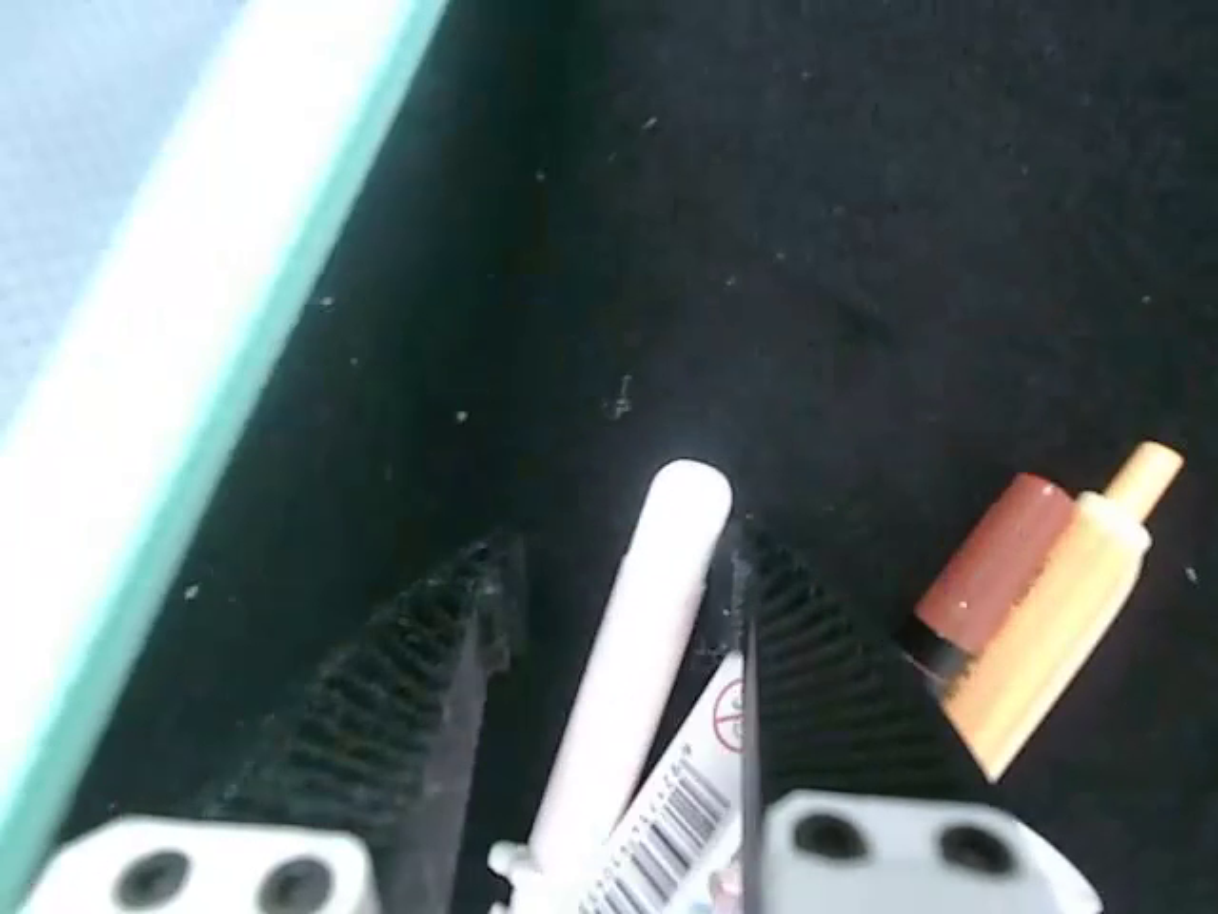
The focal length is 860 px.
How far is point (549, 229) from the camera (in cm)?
12.0
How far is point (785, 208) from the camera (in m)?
0.12
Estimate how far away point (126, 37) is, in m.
0.11
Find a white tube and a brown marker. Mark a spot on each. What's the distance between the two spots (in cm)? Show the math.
White tube: at (661, 576), depth ~ 12.5 cm
Brown marker: at (996, 566), depth ~ 12.1 cm
Gap across the image ~ 4.7 cm
Depth gap = 12.5 - 12.1 = 0.4 cm
Distance = sqrt(gap across the image**2 + depth gap**2) = sqrt(4.7**2 + 0.4**2) = 4.7 cm
